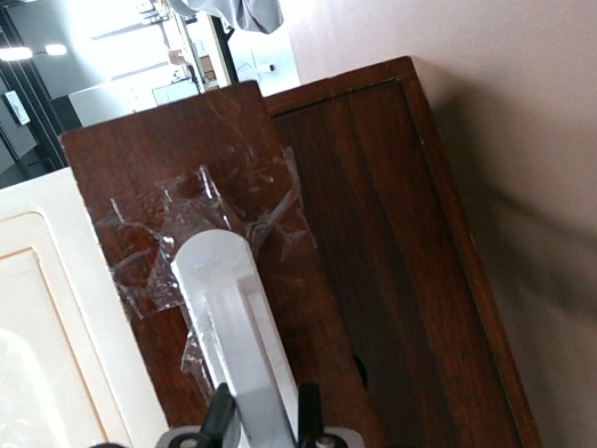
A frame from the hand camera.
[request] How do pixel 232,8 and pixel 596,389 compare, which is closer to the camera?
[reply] Pixel 596,389.
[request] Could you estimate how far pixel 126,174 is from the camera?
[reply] 17.1 cm.
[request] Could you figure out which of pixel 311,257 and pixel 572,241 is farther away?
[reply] Pixel 572,241.
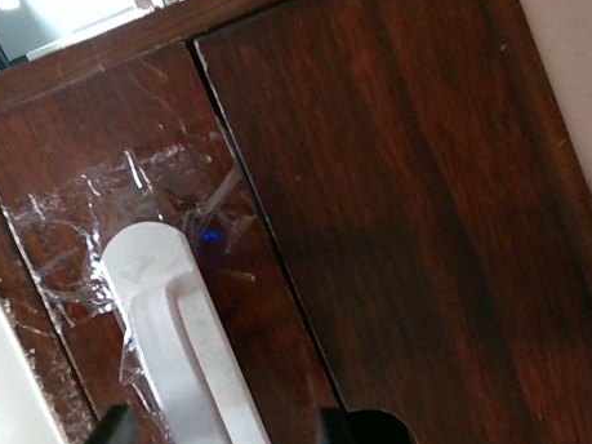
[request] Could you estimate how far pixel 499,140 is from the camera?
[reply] 19.1 cm.
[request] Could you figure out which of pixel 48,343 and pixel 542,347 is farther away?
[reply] Pixel 542,347.
